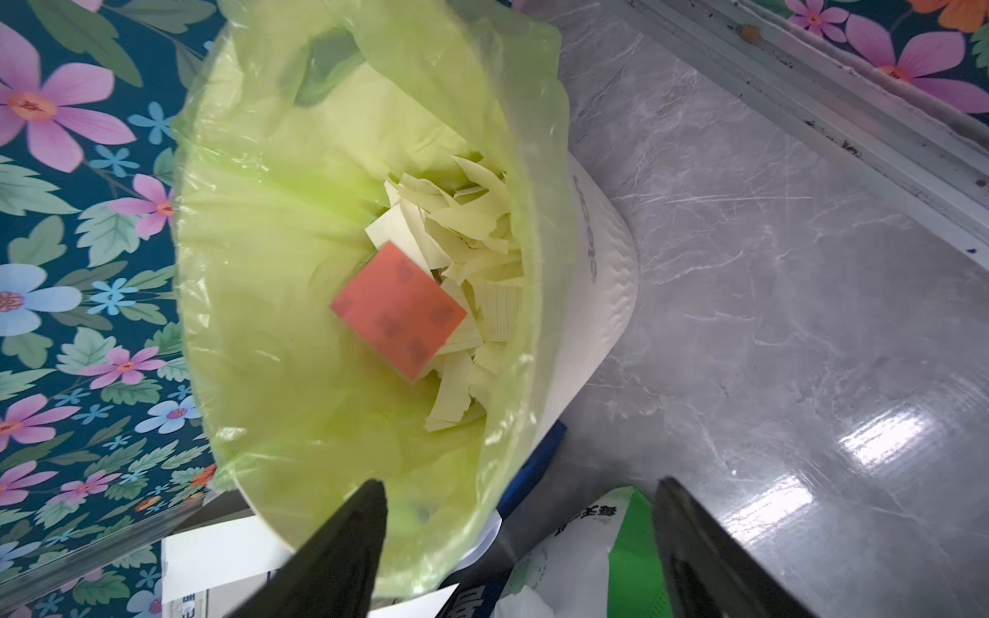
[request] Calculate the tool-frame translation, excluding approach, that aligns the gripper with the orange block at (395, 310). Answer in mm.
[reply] Left by 103 millimetres, down by 54 millimetres
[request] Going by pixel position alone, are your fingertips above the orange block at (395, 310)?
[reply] No
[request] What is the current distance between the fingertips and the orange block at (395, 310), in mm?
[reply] Around 235 millimetres
